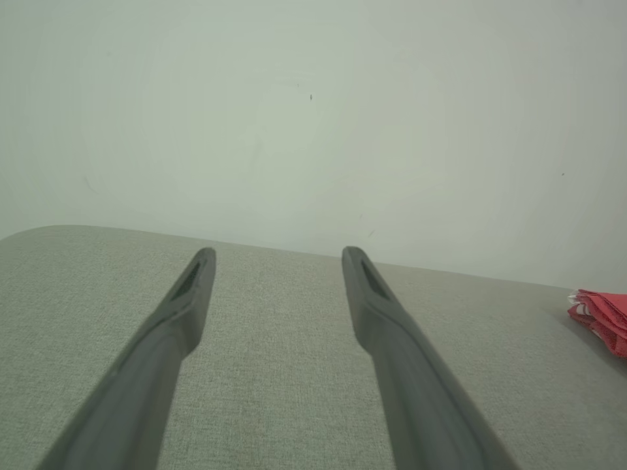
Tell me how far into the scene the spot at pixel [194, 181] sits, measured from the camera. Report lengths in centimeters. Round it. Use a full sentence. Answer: From where the picture was taken, the spot at pixel [194, 181] is about 63 cm away.
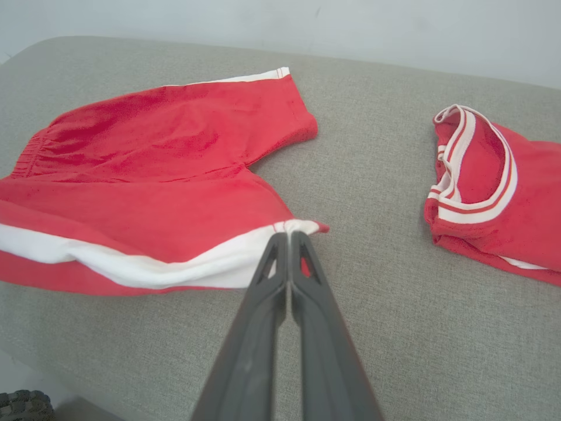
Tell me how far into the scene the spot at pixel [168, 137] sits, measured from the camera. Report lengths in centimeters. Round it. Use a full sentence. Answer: From where the picture was taken, the spot at pixel [168, 137] is about 34 cm away.
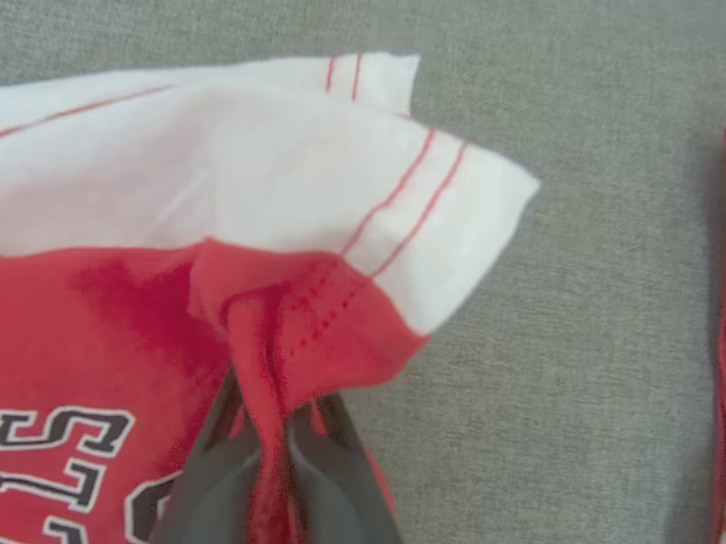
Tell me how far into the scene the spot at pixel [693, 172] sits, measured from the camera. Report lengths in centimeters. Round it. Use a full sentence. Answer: From where the picture was taken, the spot at pixel [693, 172] is about 19 cm away.
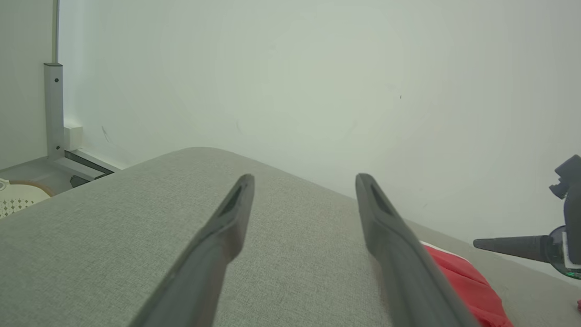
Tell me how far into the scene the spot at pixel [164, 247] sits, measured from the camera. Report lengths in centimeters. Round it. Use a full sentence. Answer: From where the picture was taken, the spot at pixel [164, 247] is about 30 cm away.
